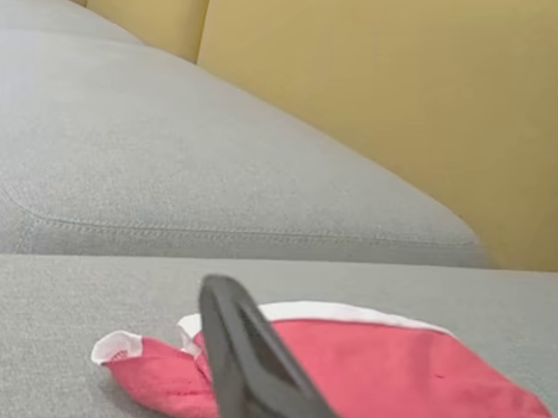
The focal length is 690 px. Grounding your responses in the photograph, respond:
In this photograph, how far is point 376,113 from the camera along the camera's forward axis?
3.569 ft

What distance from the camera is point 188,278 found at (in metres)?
0.44

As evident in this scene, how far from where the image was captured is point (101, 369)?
11.79 inches

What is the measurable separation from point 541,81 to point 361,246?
11.63 inches

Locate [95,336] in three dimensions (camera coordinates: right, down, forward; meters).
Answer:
(-0.087, 0.063, 0.326)

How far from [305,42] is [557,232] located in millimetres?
600

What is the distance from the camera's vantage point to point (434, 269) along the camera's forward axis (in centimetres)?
57.4

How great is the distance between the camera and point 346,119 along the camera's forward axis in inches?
45.29

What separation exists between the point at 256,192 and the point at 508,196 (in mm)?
312

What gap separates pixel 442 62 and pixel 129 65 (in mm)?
497

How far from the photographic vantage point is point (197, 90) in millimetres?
1112

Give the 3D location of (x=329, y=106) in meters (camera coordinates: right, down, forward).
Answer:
(0.074, -0.164, 1.196)

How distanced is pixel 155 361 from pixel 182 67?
3.742 feet

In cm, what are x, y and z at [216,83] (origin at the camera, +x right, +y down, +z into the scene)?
(-11.0, -22.1, 123.8)

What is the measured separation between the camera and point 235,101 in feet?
3.62

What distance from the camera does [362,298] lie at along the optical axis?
1.534 feet

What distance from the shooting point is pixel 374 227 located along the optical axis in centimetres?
74.8
